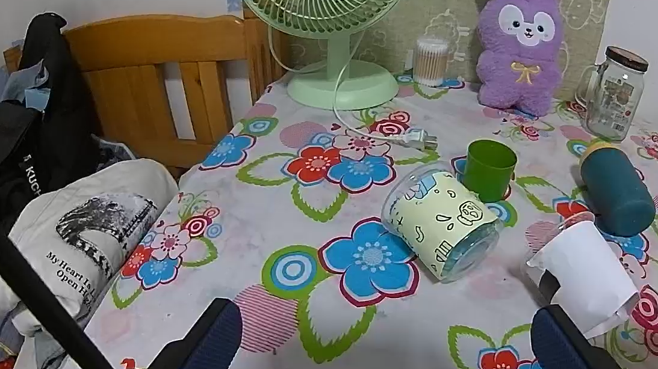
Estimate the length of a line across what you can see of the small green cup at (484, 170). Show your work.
Actual span ≈ 4.9 cm
Edges: (464, 165), (511, 177)
Span in pixels = sqrt((511 - 464)^2 + (177 - 165)^2) = 49 px
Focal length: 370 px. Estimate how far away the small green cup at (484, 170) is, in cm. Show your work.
Distance from the camera = focal length * actual span / span in pixels = 370 * 4.9 / 49 = 37.0 cm
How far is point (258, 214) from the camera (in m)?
0.343
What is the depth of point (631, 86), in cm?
44.8
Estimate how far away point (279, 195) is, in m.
0.366
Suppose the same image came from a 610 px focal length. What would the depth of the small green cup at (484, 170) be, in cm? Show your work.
Distance from the camera = focal length * actual span / span in pixels = 610 * 4.9 / 49 = 61.0 cm
